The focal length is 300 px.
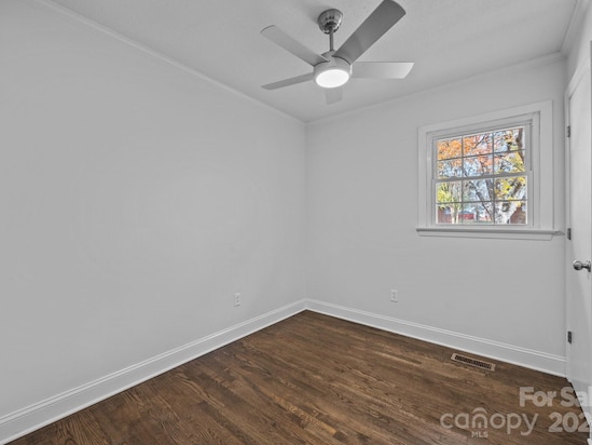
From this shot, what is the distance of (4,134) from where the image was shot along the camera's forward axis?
1627 millimetres

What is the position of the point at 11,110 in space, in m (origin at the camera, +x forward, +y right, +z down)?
(1.65, -1.62, -0.63)

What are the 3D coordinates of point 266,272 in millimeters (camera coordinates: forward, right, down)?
(3427, -338, 570)

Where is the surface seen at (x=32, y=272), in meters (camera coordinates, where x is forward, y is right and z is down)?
(1.74, -1.56, 0.30)

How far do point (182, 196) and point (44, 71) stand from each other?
3.85ft

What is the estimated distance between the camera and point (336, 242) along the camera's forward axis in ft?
12.2

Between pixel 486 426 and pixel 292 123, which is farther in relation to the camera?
pixel 292 123

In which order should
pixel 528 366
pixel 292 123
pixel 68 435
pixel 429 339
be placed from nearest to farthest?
pixel 68 435
pixel 528 366
pixel 429 339
pixel 292 123

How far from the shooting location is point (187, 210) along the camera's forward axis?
258 centimetres

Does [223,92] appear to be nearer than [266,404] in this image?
No

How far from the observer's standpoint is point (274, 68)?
8.34 ft

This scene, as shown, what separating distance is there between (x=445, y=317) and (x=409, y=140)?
1775 millimetres

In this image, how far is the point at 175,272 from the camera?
8.19ft

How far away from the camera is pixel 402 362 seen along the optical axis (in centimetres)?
260

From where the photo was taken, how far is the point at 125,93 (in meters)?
2.15

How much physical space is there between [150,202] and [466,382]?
2.74 meters

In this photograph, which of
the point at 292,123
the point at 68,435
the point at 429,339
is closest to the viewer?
the point at 68,435

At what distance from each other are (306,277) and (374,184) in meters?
1.49

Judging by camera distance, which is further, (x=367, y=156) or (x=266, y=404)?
(x=367, y=156)

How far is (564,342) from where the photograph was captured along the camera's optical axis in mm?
2416

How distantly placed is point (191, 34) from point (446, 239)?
277cm

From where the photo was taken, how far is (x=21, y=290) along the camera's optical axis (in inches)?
66.7

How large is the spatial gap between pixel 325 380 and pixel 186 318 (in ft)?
4.13
